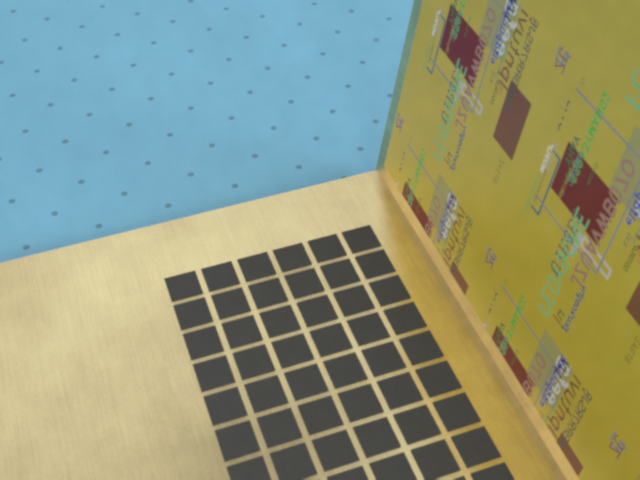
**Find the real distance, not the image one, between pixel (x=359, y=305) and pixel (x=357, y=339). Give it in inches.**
0.8 in.

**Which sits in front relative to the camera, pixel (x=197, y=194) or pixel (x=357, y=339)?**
Pixel (x=357, y=339).

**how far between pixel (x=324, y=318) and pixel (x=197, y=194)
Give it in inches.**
4.9 in.

